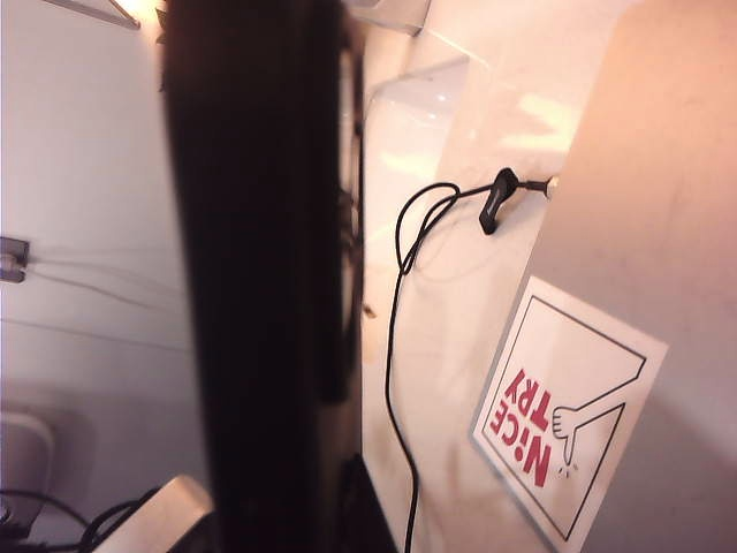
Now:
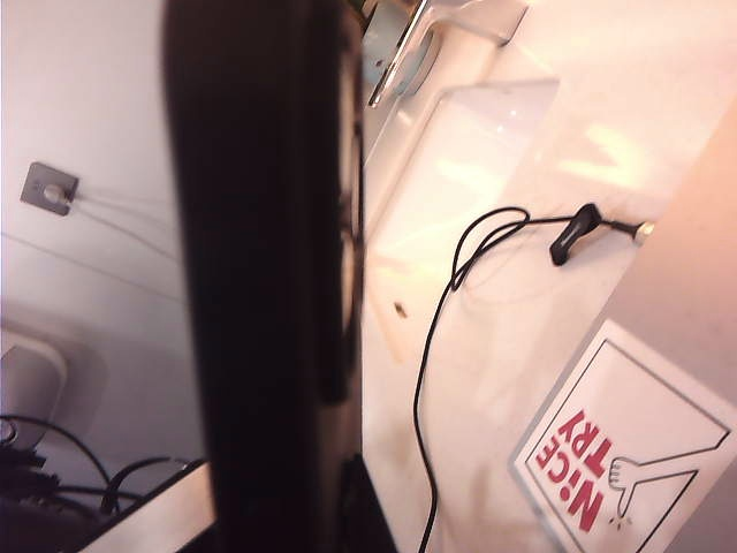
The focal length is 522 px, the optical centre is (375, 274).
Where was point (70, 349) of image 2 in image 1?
[54, 416]
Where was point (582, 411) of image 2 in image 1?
[522, 370]
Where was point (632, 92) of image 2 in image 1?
[530, 54]
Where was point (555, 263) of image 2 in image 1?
[486, 232]
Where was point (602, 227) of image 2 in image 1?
[520, 190]
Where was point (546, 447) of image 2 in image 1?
[497, 412]
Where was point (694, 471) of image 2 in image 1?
[622, 405]
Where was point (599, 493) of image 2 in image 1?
[547, 446]
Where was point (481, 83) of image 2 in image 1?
[404, 74]
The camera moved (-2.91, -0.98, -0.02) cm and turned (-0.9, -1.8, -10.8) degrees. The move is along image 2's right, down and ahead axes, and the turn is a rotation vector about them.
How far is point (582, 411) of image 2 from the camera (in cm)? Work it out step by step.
Match in image 1: (522, 370)
Lens distortion: small
With the camera's turn undone = (522, 370) rotated by (0.9, 1.8, 10.8) degrees = (519, 390)
Disparity in x = 519 - 582 = -63 px
Pixels from centre = 519 - 375 = 144 px
Depth = (focal length * move right - pixels from centre * move ahead) / disparity = (522 * (-2.91) - 144 * (-0.02)) / (-63) = (-1519.02 - (-2.88)) / (-63) = -1516.14 / (-63) = 24.1 cm
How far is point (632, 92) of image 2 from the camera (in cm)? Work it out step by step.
Match in image 1: (530, 54)
Lens distortion: small
With the camera's turn undone = (530, 54) rotated by (0.9, 1.8, 10.8) degrees = (589, 77)
Disparity in x = 589 - 632 = -43 px
Pixels from centre = 589 - 375 = 214 px
Depth = (focal length * move right - pixels from centre * move ahead) / disparity = (522 * (-2.91) - 214 * (-0.02)) / (-43) = (-1519.02 - (-4.28)) / (-43) = -1514.74 / (-43) = 35.2 cm
